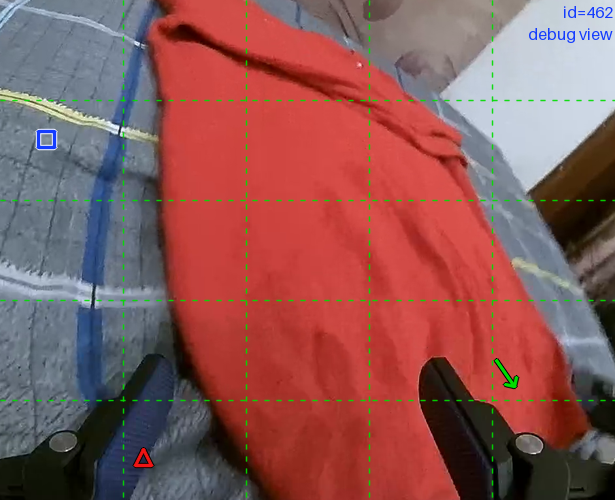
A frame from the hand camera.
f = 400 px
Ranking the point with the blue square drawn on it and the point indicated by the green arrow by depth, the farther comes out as the point indicated by the green arrow.
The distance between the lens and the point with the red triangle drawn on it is 8 centimetres.
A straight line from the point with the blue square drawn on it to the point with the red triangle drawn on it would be 14 centimetres long.
